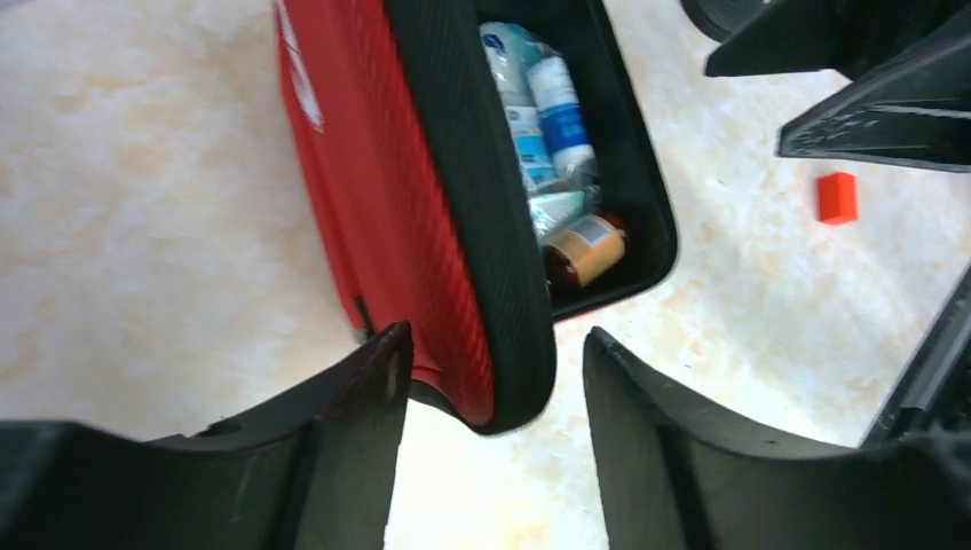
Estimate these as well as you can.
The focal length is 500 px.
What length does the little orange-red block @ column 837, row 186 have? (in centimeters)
approx. 5.6 centimeters

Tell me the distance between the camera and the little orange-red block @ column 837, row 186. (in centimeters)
approx. 52.1 centimeters

